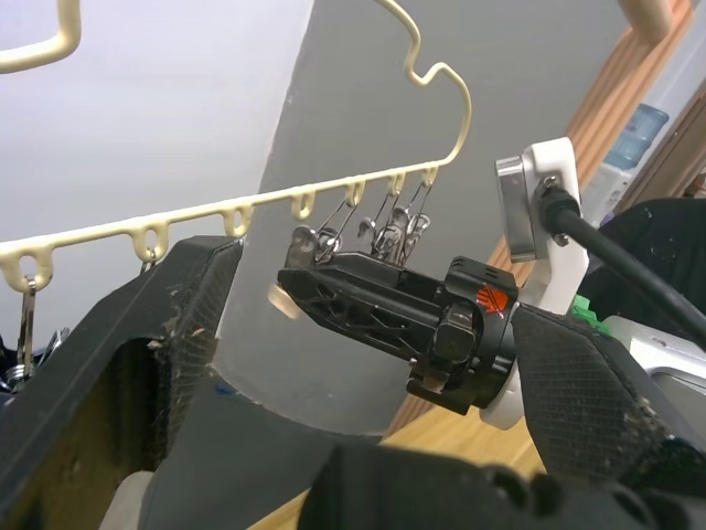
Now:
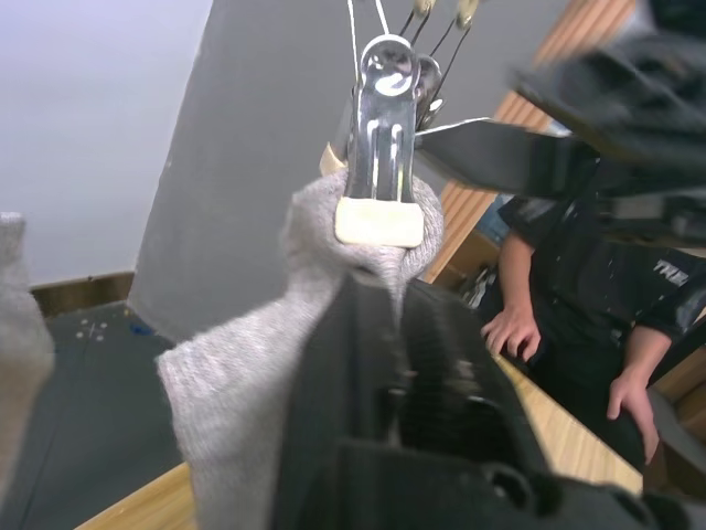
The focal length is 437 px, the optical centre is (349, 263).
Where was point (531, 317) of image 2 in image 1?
hidden
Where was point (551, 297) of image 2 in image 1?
hidden
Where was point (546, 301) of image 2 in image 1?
hidden
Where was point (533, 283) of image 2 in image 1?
hidden
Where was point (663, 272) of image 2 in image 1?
out of view
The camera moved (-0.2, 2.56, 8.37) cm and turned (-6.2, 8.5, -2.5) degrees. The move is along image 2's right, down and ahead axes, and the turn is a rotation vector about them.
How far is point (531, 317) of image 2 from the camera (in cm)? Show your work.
Same point in image 1: hidden, so can't triangulate
Depth by eye ≈ 90.2 cm
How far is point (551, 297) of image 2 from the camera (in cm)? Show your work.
Same point in image 1: hidden, so can't triangulate
Depth by eye ≈ 93.6 cm
